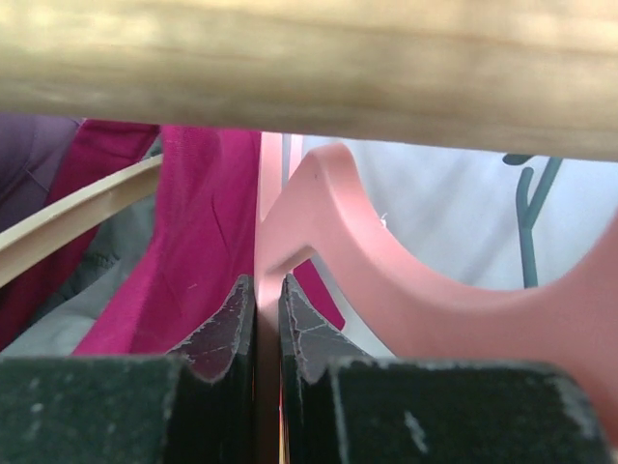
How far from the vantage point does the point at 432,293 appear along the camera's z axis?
6.9 centimetres

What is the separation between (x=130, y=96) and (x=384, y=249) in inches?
1.95

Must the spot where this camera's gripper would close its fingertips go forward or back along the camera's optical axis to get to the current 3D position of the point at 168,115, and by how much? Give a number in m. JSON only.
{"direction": "back", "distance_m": 0.097}

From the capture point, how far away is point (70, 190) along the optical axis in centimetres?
25.9

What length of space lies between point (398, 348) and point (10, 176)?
22.6cm

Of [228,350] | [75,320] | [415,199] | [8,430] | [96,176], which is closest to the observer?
[8,430]

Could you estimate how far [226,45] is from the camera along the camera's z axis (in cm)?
4.5

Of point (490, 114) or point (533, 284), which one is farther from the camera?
point (533, 284)

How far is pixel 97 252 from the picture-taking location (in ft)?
0.866

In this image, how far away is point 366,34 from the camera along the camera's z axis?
45mm

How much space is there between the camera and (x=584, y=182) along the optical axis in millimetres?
369

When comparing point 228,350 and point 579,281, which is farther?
point 228,350

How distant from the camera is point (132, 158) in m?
0.270

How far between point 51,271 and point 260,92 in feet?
0.884

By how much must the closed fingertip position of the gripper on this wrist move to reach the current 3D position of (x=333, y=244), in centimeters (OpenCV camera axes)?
(2.0, -1.5, -6.3)

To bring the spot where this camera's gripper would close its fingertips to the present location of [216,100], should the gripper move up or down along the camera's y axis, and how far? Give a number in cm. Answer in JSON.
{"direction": "up", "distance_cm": 3.3}

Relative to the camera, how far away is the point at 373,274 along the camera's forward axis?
77mm

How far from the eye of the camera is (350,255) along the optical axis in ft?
0.268

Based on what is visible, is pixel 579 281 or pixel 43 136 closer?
pixel 579 281

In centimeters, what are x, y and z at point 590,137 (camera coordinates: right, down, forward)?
(3.5, -1.2, 5.4)

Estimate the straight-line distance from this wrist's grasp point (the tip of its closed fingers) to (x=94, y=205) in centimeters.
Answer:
8.3

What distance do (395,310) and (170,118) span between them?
0.048 metres

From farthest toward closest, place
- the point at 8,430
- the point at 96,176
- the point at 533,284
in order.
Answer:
the point at 533,284
the point at 96,176
the point at 8,430

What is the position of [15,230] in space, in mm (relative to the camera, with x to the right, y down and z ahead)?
(-105, -1, 140)

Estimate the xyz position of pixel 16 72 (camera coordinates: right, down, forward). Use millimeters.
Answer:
(-34, -18, 45)

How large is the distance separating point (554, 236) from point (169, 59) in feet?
1.470

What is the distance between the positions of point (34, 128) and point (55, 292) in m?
0.108
